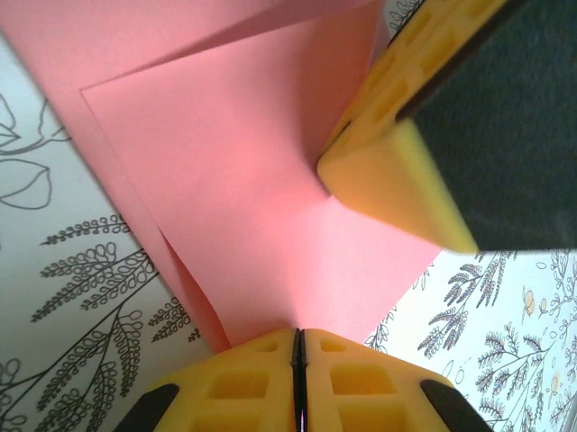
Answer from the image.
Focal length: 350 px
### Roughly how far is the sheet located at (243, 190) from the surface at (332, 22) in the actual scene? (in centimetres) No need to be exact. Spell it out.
Six centimetres

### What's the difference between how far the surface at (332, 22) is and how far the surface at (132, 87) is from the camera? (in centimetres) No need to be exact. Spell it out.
Three centimetres

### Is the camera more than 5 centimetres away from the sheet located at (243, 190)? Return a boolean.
True

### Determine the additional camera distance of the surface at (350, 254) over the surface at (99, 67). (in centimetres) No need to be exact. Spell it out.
Four centimetres

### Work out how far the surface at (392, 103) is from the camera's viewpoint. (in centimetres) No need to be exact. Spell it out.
Seven centimetres

